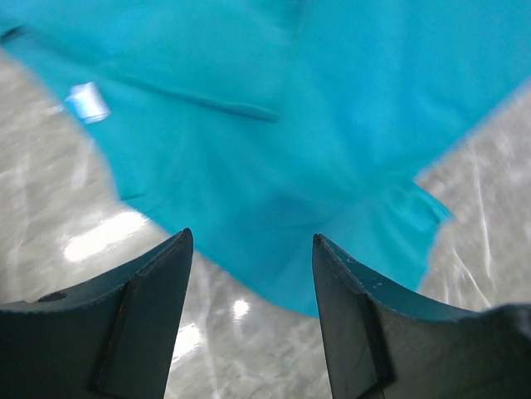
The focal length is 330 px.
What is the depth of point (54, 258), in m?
0.26
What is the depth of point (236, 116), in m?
0.28
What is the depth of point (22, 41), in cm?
25.4
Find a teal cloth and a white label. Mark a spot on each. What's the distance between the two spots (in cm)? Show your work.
Teal cloth: at (382, 82), depth: about 30.7 cm
White label: at (85, 97), depth: about 26.3 cm
Offset across the image: about 26.0 cm
Depth offset = 30.7 - 26.3 = 4.4 cm
Total distance = sqrt(offset across the image^2 + depth offset^2) = sqrt(26.0^2 + 4.4^2) = 26.4 cm
